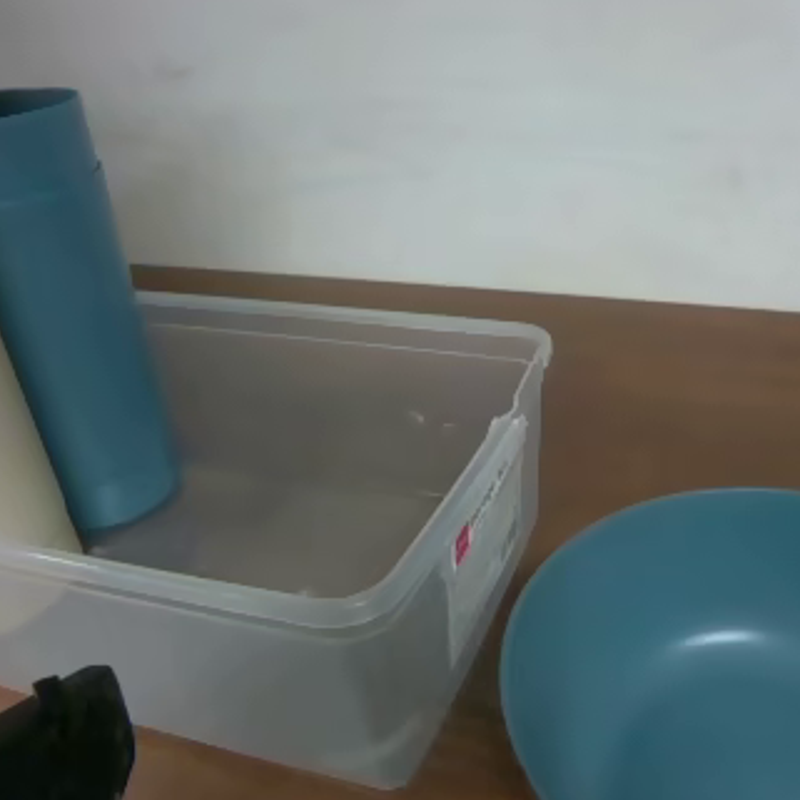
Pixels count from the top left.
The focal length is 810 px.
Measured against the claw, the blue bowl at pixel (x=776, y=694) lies right.
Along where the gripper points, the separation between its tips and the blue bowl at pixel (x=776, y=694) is 15.4 centimeters.
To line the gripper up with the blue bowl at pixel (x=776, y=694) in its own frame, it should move 9.3 centimeters right and 14.4 centimeters down.
